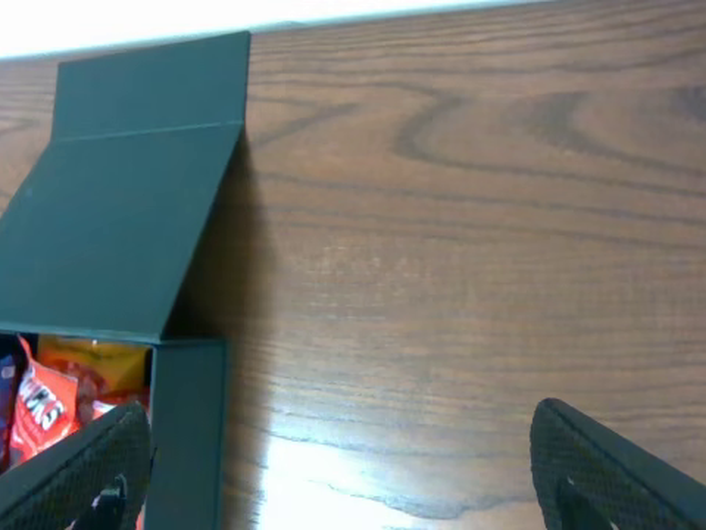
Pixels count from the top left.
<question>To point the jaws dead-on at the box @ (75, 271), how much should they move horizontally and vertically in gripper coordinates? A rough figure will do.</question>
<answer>left by 18 cm, then down by 7 cm</answer>
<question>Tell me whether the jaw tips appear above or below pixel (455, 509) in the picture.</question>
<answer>above</answer>
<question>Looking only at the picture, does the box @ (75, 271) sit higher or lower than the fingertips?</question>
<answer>higher</answer>
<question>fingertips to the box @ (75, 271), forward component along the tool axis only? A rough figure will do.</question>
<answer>approx. 22 cm</answer>
